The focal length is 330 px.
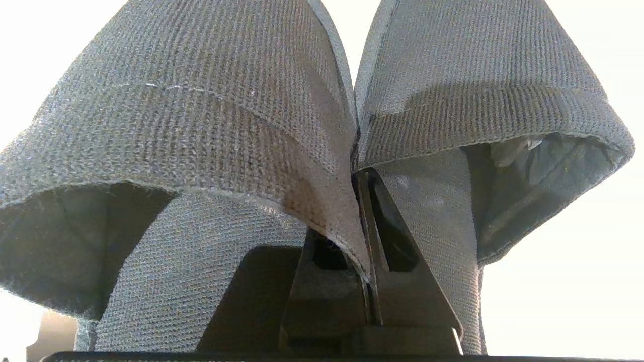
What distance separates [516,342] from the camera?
532 mm
